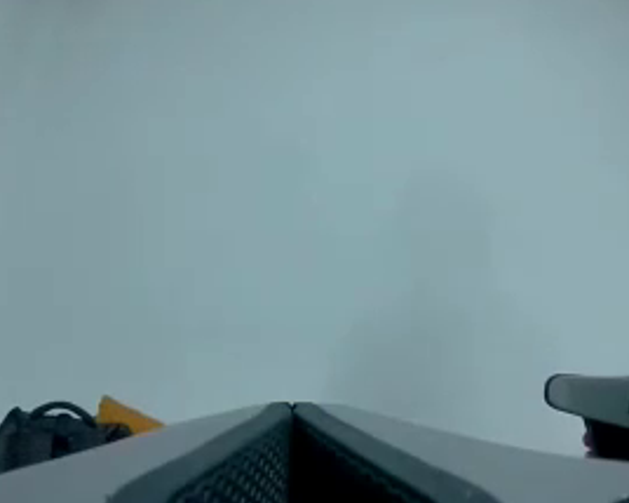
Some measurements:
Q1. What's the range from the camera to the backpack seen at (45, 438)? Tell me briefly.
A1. Depth: 534 mm.

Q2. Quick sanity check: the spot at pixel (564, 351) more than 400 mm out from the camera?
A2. yes

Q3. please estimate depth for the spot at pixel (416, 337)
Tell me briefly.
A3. About 892 mm.

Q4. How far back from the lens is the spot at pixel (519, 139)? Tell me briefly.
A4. About 922 mm from the camera.

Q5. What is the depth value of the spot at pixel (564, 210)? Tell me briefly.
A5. 899 mm from the camera.

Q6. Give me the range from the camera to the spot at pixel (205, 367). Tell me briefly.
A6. 909 mm from the camera.

